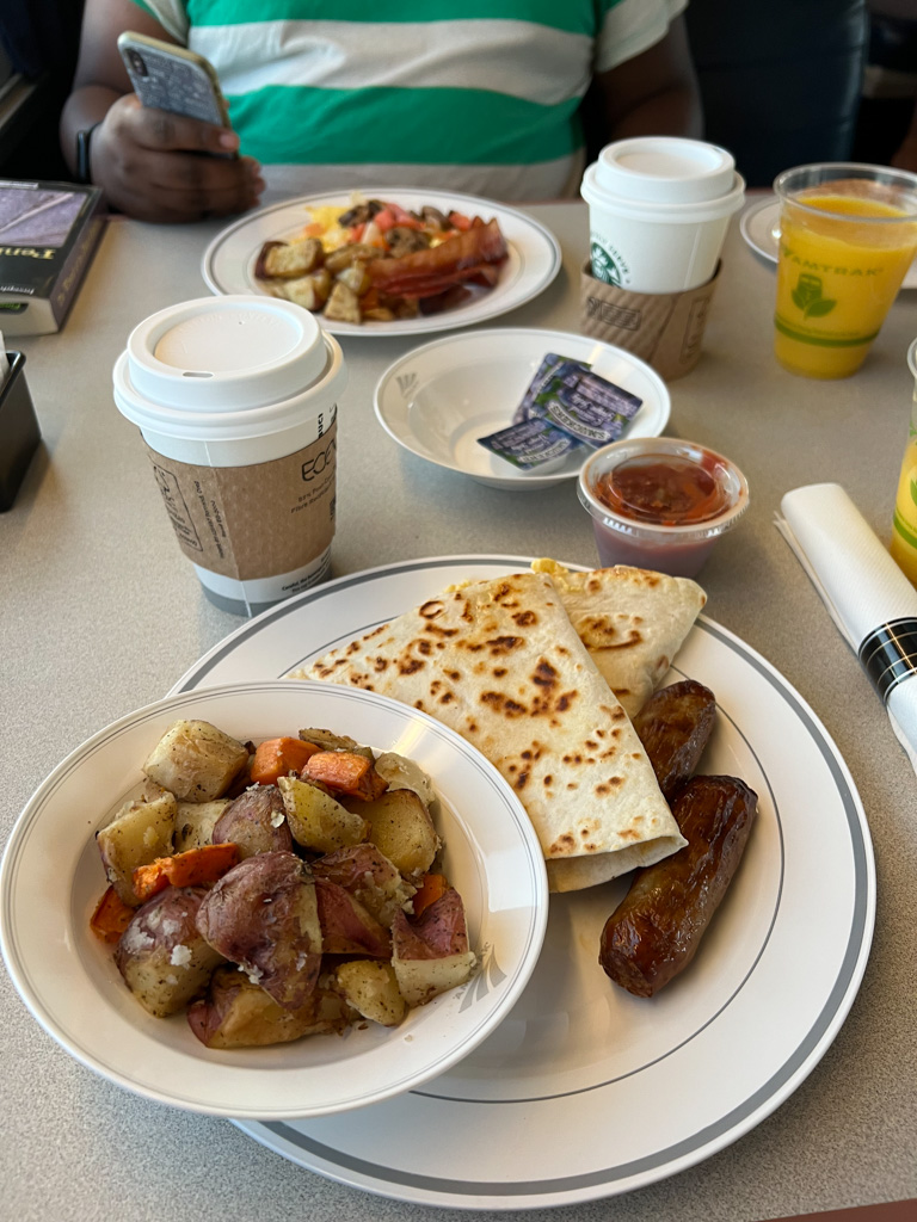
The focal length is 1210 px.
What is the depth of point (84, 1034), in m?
0.324
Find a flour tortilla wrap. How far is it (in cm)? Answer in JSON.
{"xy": [523, 713], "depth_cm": 43.8}
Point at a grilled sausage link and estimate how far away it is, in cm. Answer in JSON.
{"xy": [679, 888], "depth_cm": 38.3}
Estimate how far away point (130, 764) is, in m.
0.393
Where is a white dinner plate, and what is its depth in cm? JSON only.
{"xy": [570, 1020], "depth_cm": 37.2}
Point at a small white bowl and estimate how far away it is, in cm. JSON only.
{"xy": [491, 396], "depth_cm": 63.7}
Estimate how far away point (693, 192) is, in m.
0.578
